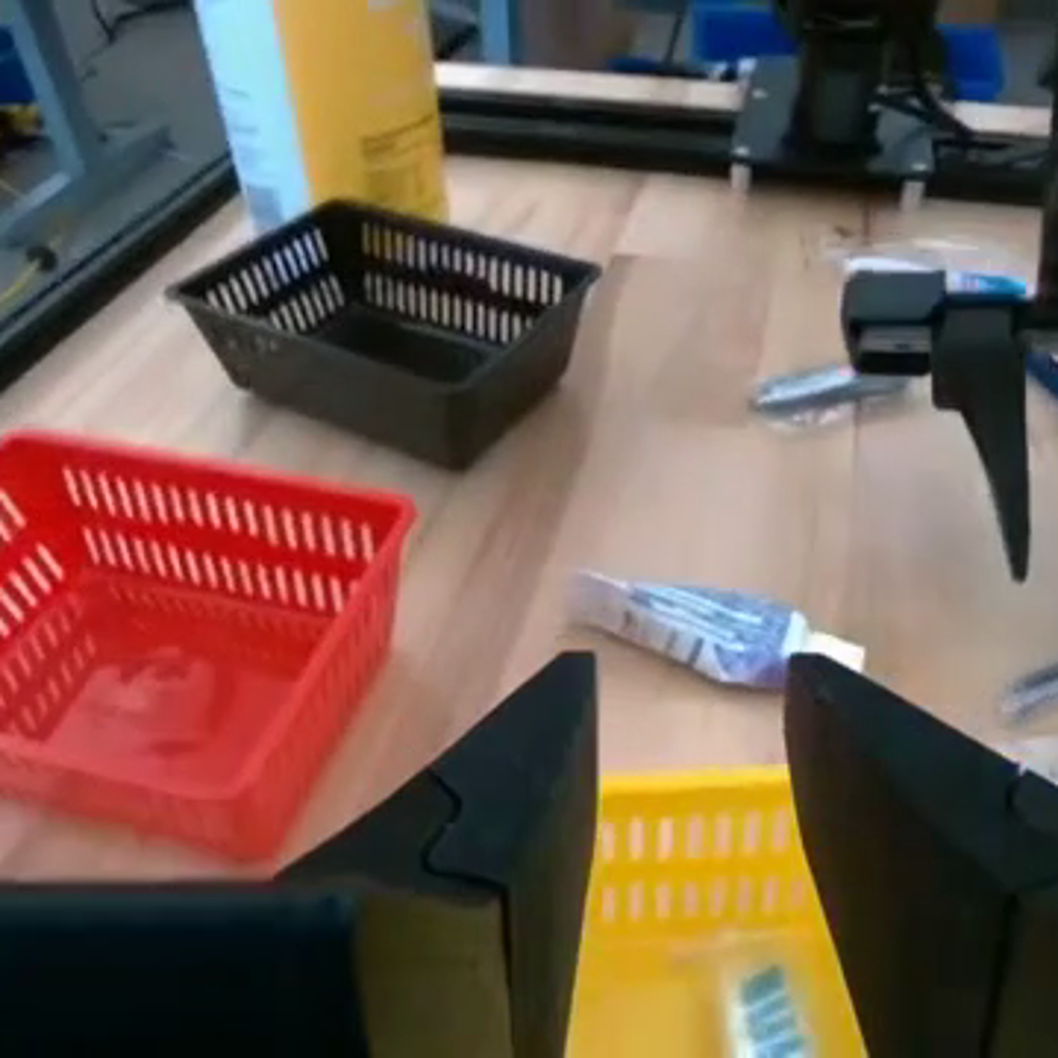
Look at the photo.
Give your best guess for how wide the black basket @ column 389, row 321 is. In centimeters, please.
Just about 16cm.

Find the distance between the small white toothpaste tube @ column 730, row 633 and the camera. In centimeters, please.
Its depth is about 31cm.

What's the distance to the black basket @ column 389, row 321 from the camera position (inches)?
It's about 19in away.

